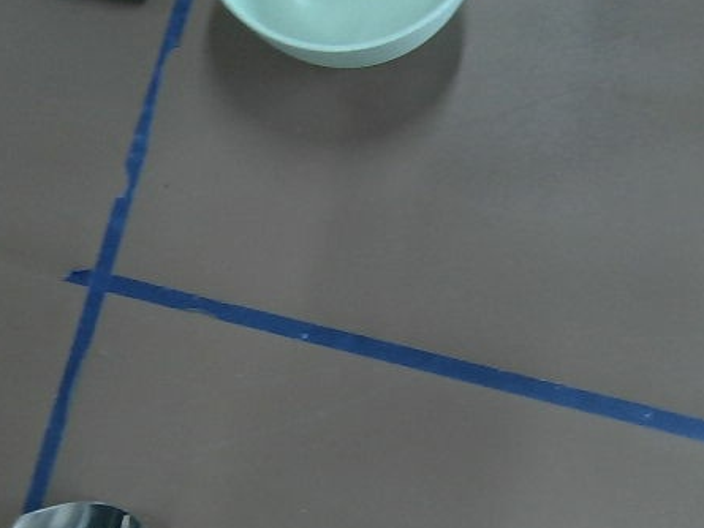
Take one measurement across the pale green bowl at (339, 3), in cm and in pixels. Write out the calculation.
Physical size ~ 10.1 cm
Edge pixels: (231, 13), (454, 13)
Size in the image = 454 - 231 = 223 px
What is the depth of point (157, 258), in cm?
38.0
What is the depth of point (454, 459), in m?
0.352
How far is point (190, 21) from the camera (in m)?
0.393
